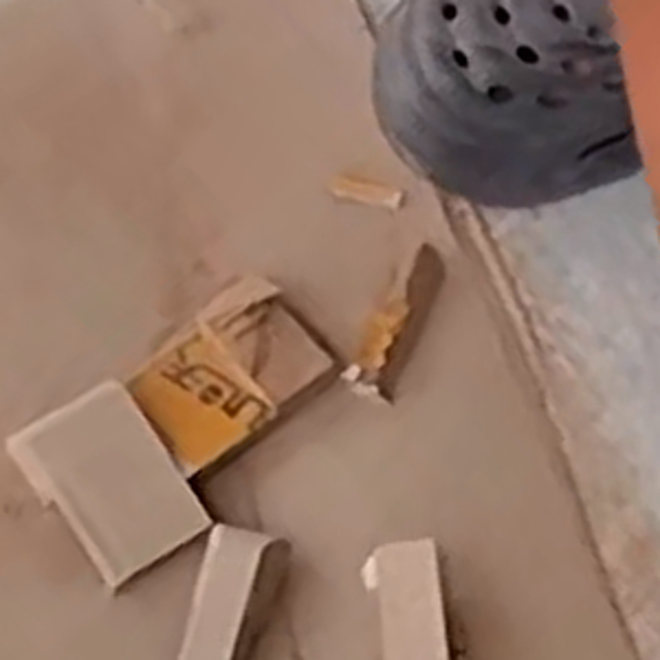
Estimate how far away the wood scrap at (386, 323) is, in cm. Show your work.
Edge pixels: (428, 242), (363, 396)
Physical size ≈ 6.4 cm
Size in the image = sqrt((428 - 363)^2 + (396 - 242)^2) = 167 px
Focal length ≈ 1580 px
Distance from the camera = focal length * physical size / size in the image = 1580 * 6.4 / 167 = 60.6 cm
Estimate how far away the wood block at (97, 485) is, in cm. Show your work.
Edge pixels: (58, 408), (161, 558)
Physical size ≈ 6.5 cm
Size in the image = sqrt((161 - 58)^2 + (558 - 408)^2) = 182 px
Distance from the camera = focal length * physical size / size in the image = 1580 * 6.5 / 182 = 56.4 cm
